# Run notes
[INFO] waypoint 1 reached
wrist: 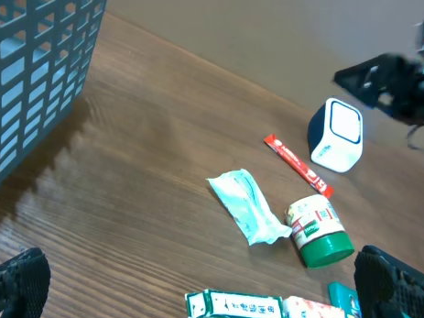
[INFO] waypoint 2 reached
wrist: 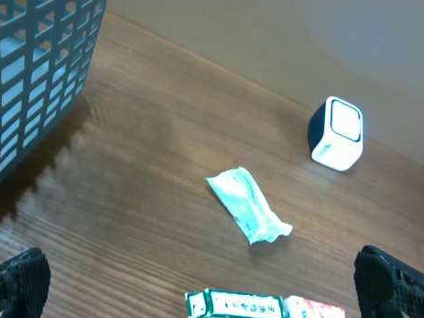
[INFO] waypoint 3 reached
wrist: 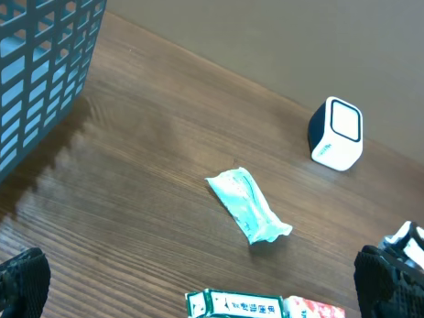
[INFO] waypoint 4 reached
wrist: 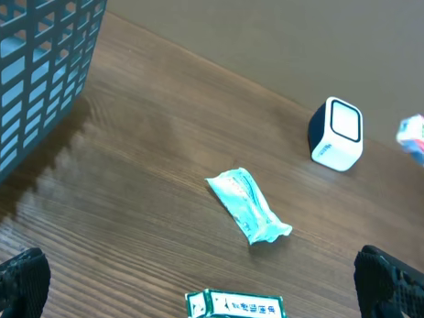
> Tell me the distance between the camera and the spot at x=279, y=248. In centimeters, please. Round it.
42
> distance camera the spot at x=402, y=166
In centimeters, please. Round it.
74
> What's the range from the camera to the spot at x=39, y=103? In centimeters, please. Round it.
31
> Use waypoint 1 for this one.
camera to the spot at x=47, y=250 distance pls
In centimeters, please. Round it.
30
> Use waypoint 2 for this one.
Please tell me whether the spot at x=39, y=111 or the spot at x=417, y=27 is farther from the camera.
spot at x=417, y=27
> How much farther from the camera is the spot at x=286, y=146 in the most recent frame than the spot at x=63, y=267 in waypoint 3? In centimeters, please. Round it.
30
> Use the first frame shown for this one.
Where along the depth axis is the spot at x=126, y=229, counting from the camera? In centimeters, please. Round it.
35
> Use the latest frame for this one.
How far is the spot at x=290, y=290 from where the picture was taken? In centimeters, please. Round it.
38
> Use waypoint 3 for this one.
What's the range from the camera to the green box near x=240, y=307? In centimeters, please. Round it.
31
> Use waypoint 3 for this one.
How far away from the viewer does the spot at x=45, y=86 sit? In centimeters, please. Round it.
29
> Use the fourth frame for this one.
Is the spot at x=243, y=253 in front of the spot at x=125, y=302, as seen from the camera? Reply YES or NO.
NO
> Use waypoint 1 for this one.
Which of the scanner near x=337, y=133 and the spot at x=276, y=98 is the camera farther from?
spot at x=276, y=98
